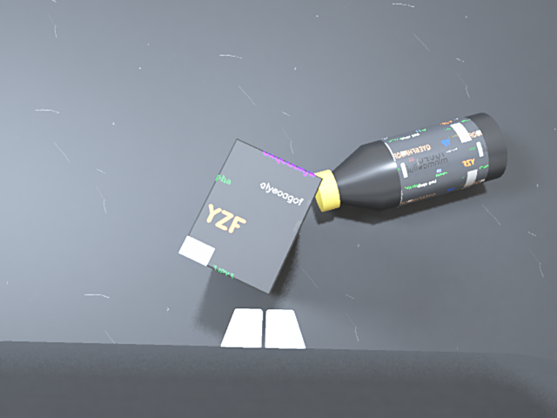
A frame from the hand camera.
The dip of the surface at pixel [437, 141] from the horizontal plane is 20°.
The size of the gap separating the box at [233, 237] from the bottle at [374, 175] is 1.5 cm.
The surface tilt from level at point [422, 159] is 3°.
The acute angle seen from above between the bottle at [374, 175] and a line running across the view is 16°.
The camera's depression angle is 80°.
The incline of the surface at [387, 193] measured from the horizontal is 42°.
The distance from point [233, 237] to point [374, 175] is 15.3 cm.
